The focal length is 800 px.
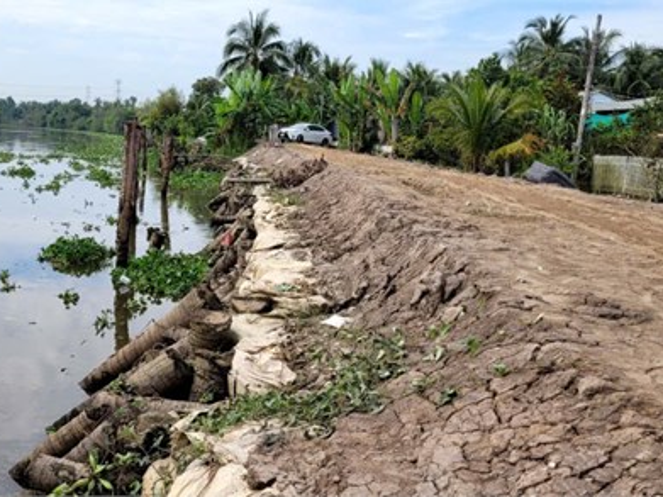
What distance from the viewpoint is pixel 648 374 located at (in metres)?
4.23

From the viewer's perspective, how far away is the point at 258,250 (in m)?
10.3

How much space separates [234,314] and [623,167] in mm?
19265

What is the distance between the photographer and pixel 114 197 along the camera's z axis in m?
29.7

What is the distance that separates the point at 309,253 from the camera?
31.2 ft

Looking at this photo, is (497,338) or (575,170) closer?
(497,338)

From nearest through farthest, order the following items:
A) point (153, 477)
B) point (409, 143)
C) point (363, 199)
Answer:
point (153, 477) → point (363, 199) → point (409, 143)

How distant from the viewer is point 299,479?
12.6 feet

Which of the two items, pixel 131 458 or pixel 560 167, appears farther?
pixel 560 167

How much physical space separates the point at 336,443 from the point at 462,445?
2.22ft

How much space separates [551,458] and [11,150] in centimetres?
6650

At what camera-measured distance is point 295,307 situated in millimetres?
7026

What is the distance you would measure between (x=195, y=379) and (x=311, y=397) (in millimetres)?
1787

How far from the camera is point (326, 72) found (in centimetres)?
5127

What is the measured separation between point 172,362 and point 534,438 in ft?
11.7

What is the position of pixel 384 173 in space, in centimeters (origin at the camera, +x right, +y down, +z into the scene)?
(116, -166, 1795)

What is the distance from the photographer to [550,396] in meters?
4.08

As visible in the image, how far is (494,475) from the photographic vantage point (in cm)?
354

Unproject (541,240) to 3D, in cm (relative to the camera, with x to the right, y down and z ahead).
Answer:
(217, -9, 855)

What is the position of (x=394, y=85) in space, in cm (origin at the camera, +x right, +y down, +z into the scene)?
(240, -630, 3119)

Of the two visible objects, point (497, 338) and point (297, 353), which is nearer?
point (497, 338)

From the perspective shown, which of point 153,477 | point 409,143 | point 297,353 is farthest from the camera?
point 409,143

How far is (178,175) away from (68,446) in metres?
31.7
